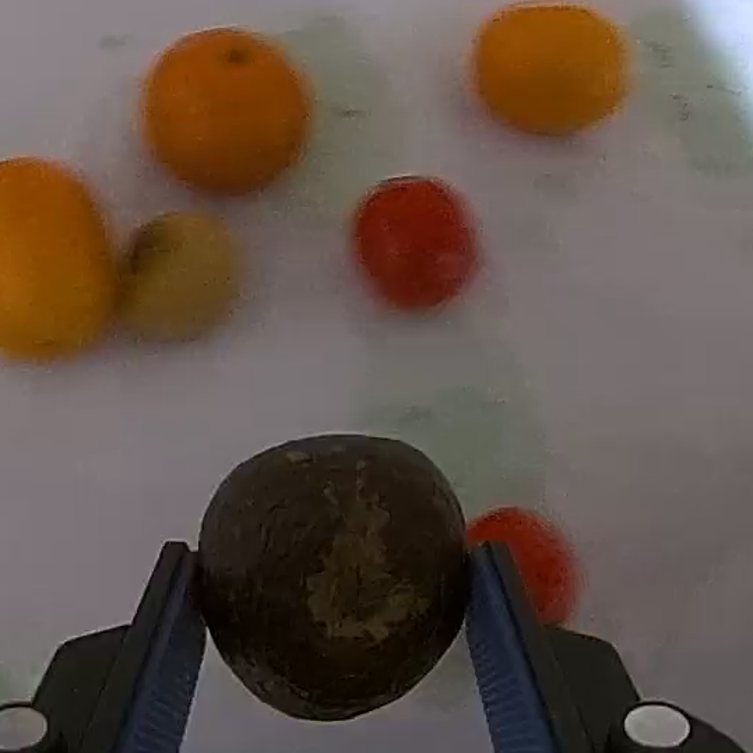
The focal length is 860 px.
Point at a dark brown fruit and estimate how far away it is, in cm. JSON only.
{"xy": [331, 548], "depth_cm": 10.6}
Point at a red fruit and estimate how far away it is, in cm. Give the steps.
Pixel: (417, 252)
Opposite edges: (415, 178), (415, 309)
Size in pixels = 309 - 178 = 131 px
True size: about 2.9 cm
Depth = focal length * true size / size in pixels = 860 * 2.9 / 131 = 19.0 cm
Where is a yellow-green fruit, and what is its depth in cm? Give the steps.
Pixel: (176, 277)
Opposite edges: (178, 213), (178, 340)
Size in pixels = 340 - 213 = 127 px
True size: about 2.6 cm
Depth = focal length * true size / size in pixels = 860 * 2.6 / 127 = 17.6 cm
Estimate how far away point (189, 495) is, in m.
0.17
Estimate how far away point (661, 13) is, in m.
0.26
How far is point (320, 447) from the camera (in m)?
0.12
